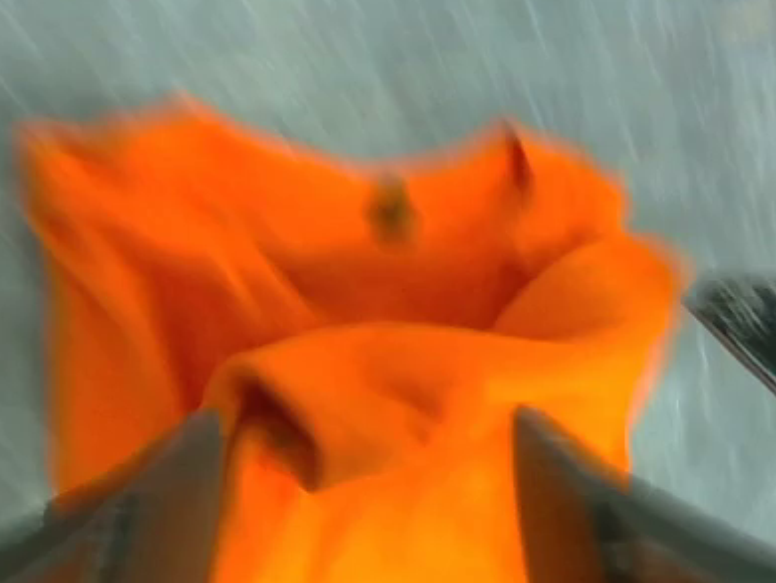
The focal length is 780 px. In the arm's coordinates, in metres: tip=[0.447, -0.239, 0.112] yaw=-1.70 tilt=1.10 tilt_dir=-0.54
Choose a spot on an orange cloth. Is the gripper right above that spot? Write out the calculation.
Orange cloth: at (351, 287)
Going straight down, the gripper lands at: (163, 418)
Error right in the image ≈ 0.061 m
Error up in the image ≈ 0.041 m
Image right, in the arm's axes = (cos(yaw), sin(yaw)) = (cos(-1.70), sin(-1.70)) = (-0.129, -0.992)
Image up, in the arm's axes = (-sin(yaw), cos(yaw)) = (0.992, -0.129)
Move = error right × image right + error up × image up = 0.061 × (-0.129, -0.992) + 0.041 × (0.992, -0.129) = (0.033, -0.066) m
Goal = tip + move = (0.447, -0.239) + (0.033, -0.066) = (0.480, -0.305) m
Length of the move = √(0.033² + (-0.066)²) = 0.074 m
Lined up (within 0.02 m)? 0.074 ≥ 0.02, so no
